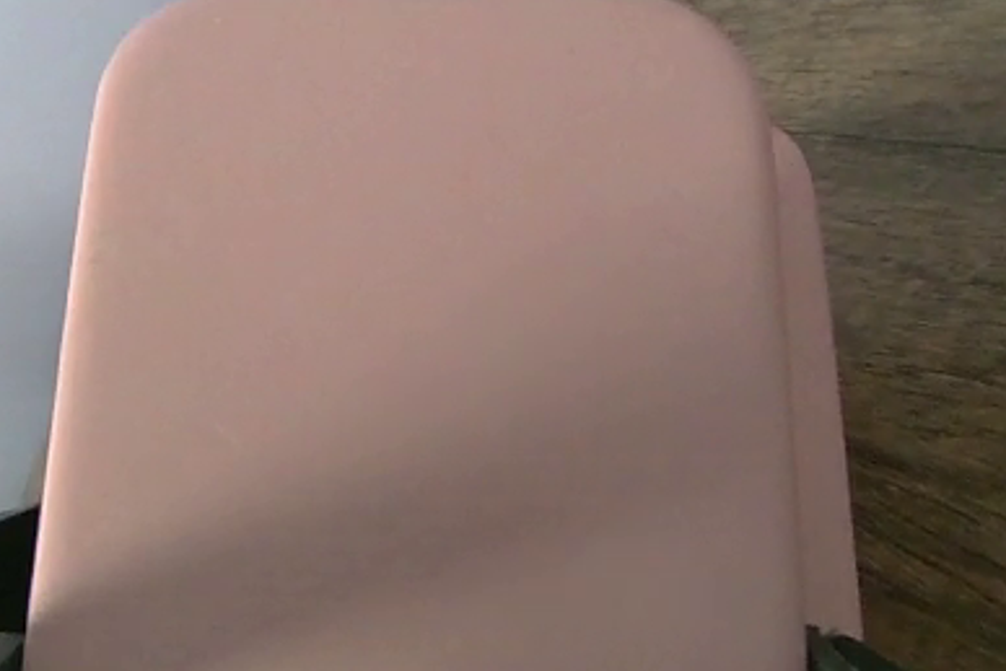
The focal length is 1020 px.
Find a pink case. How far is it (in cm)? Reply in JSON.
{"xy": [447, 503], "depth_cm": 8.8}
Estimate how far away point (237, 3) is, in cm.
10.0
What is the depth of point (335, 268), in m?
0.093
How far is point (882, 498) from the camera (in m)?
0.145
